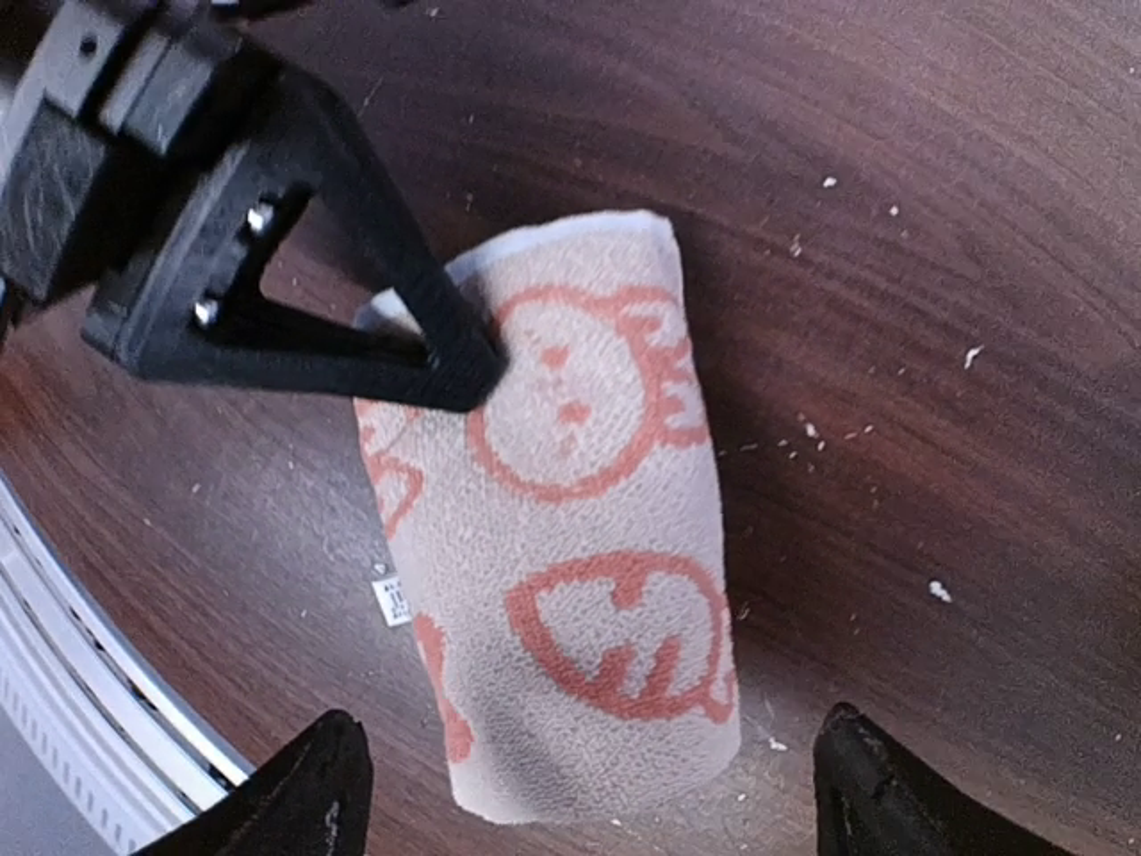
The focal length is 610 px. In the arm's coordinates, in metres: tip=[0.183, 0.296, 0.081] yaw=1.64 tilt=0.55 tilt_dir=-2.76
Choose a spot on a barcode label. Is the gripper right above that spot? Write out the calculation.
Barcode label: pixel (385, 601)
Where the gripper would land: (606, 713)
Error right in the picture ≈ -0.077 m
Error up in the picture ≈ 0.010 m
Picture right, in the arm's axes = (cos(yaw), sin(yaw)) = (cos(1.64), sin(1.64)) = (-0.069, 0.998)
Picture up, in the arm's axes = (-sin(yaw), cos(yaw)) = (-0.998, -0.069)
Move = error right × picture right + error up × picture up = -0.077 × (-0.069, 0.998) + 0.010 × (-0.998, -0.069) = (-0.005, -0.078) m
Goal = tip + move = (0.183, 0.296) + (-0.005, -0.078) = (0.178, 0.218) m
Distance to move = √((-0.005)² + (-0.078)²) = 0.078 m
Lined up (within 0.02 m)? 0.078 ≥ 0.02, so no
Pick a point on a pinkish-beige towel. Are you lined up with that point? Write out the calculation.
Pinkish-beige towel: pixel (553, 516)
Where the gripper would land: (606, 713)
Error right in the picture ≈ -0.011 m
Error up in the picture ≈ 0.039 m
Picture right, in the arm's axes = (cos(yaw), sin(yaw)) = (cos(1.64), sin(1.64)) = (-0.069, 0.998)
Picture up, in the arm's axes = (-sin(yaw), cos(yaw)) = (-0.998, -0.069)
Move = error right × picture right + error up × picture up = -0.011 × (-0.069, 0.998) + 0.039 × (-0.998, -0.069) = (-0.038, -0.014) m
Goal = tip + move = (0.183, 0.296) + (-0.038, -0.014) = (0.145, 0.282) m
Distance to move = √((-0.038)² + (-0.014)²) = 0.040 m
Lined up (within 0.02 m)? 0.040 ≥ 0.02, so no
